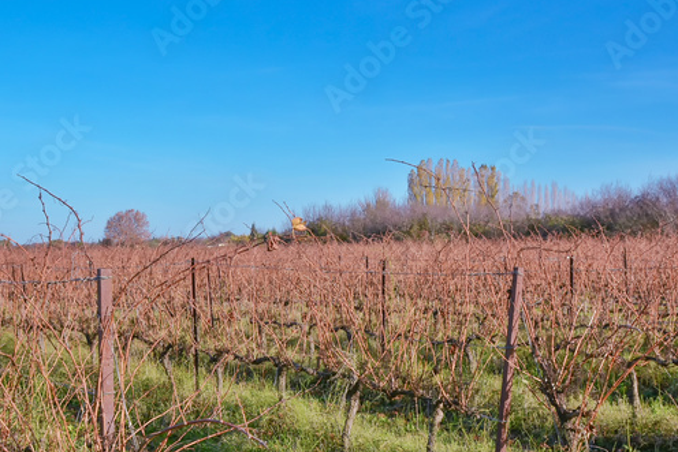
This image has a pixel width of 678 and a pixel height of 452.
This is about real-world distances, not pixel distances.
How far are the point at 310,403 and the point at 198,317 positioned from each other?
2312 mm

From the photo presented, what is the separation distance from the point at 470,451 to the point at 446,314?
1368 mm

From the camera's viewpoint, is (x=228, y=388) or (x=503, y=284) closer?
(x=503, y=284)

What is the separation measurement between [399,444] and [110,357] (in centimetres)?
342

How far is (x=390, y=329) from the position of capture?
683 centimetres

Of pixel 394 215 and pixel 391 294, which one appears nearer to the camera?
pixel 391 294

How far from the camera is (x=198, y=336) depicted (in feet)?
28.1

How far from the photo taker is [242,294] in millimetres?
10805

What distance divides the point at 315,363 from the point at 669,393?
415 centimetres

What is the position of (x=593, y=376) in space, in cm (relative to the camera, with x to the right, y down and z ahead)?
(177, 106, 474)

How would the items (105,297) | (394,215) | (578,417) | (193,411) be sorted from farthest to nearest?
(394,215) > (193,411) > (578,417) > (105,297)

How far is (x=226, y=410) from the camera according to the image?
7903 millimetres

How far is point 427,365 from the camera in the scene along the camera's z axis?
21.6 feet

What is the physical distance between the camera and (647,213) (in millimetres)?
27162

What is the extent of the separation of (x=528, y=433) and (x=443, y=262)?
1.98 meters

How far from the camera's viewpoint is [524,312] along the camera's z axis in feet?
15.8

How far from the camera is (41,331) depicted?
342 cm

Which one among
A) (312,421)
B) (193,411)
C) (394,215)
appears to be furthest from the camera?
(394,215)

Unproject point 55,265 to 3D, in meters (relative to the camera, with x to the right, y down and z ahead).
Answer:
(-2.03, 0.29, 4.70)

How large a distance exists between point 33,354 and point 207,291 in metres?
7.24

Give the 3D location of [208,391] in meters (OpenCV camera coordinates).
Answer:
(-1.75, 2.21, 8.79)

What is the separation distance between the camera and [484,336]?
708 cm

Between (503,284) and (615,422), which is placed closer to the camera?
(503,284)
